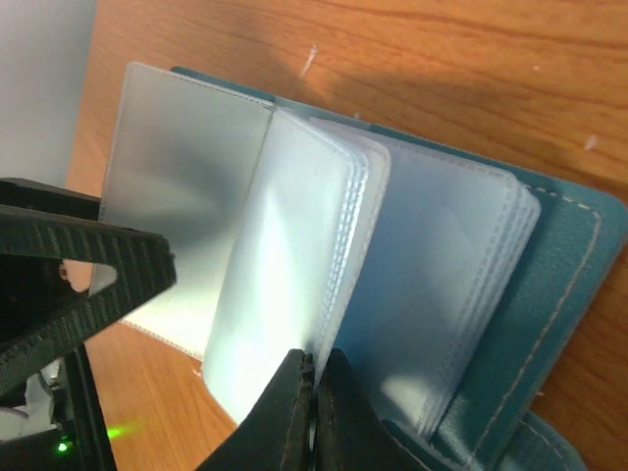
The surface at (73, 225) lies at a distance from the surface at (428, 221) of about 8.9 cm.
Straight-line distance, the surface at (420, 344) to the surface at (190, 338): 9.8 cm.
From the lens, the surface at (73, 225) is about 9.8 cm away.
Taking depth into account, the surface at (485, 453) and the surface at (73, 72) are 51.8 cm apart.
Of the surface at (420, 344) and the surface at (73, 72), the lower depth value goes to the surface at (420, 344).
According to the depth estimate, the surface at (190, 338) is 15.3 cm from the camera.
